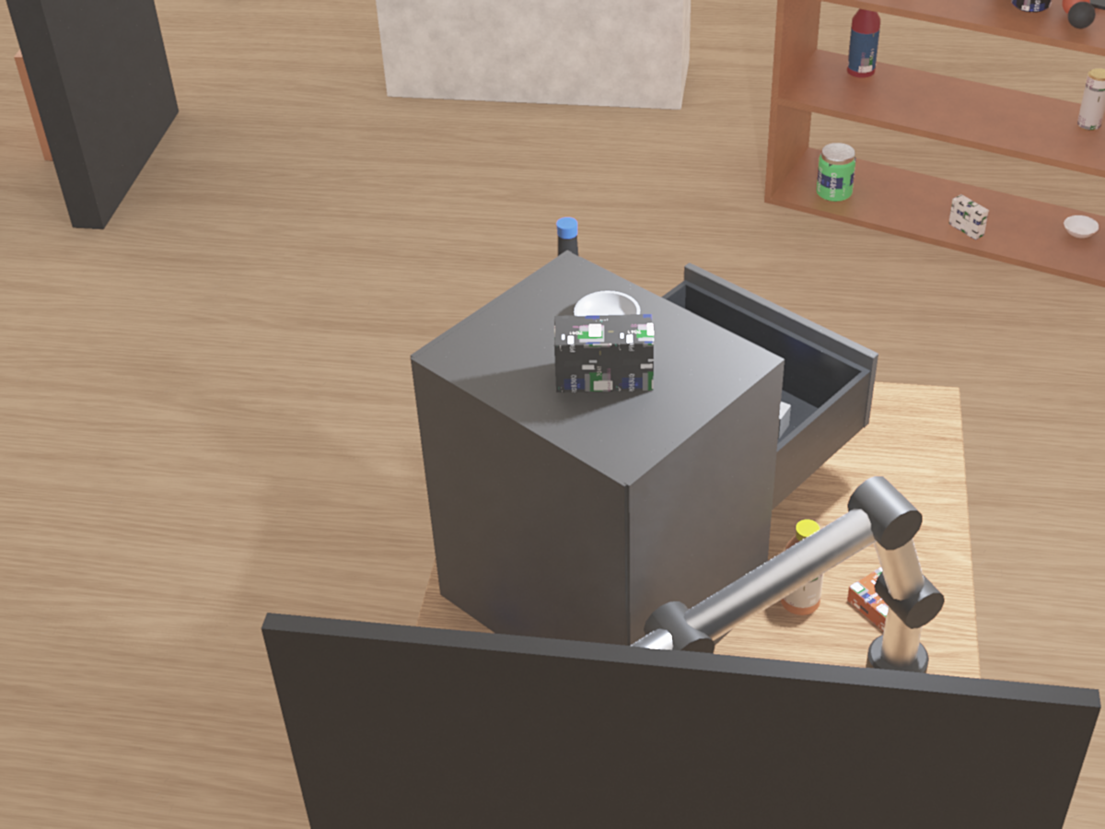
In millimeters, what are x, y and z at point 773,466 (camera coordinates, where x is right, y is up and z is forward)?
(275, -65, 1910)

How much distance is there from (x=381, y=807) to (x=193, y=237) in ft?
8.22

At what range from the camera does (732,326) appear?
2.18 m

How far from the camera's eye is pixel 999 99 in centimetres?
362.7

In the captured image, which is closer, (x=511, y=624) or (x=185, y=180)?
(x=511, y=624)

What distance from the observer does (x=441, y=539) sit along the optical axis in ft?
6.62

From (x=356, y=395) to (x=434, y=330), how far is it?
0.899 ft

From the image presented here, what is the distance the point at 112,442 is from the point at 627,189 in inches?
57.49

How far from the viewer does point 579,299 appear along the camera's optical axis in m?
1.90

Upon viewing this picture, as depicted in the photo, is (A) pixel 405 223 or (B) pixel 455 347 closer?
(B) pixel 455 347

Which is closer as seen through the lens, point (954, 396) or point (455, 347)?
point (455, 347)

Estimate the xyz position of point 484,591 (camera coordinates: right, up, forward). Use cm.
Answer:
(-8.9, -23.2, 200.9)

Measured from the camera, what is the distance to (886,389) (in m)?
2.40

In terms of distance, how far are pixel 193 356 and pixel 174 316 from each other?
170 millimetres

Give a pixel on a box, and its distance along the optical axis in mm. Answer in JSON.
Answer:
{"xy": [604, 353], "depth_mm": 1732}

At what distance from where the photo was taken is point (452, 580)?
2.06 meters

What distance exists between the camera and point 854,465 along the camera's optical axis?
2.27m

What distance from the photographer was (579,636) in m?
1.89
